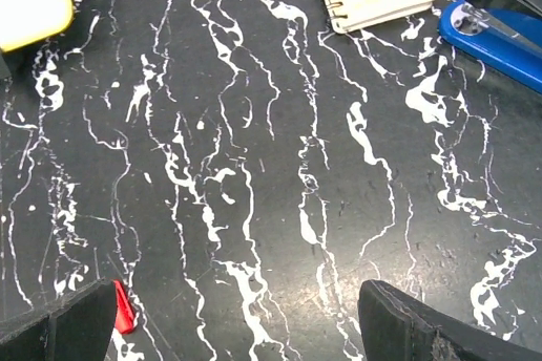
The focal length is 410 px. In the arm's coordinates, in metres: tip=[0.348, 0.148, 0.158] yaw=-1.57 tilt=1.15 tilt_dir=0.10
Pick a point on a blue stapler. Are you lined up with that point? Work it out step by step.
Blue stapler: at (521, 43)
Where the gripper would land, going straight down: (286, 317)
Error right in the image ~ 0.173 m
Error up in the image ~ 0.185 m
Image right, in the arm's axes = (cos(yaw), sin(yaw)) = (cos(-1.57), sin(-1.57)) = (0.001, -1.000)
Image up, in the arm's axes = (-sin(yaw), cos(yaw)) = (1.000, 0.001)
Move = error right * image right + error up * image up = 0.173 * (0.001, -1.000) + 0.185 * (1.000, 0.001) = (0.185, -0.173) m
New position = tip + move = (0.348, 0.148) + (0.185, -0.173) = (0.533, -0.025) m
Distance to move = sqrt(0.185**2 + (-0.173)**2) = 0.253 m
Lined up (within 0.02 m)? 0.253 >= 0.02, so no
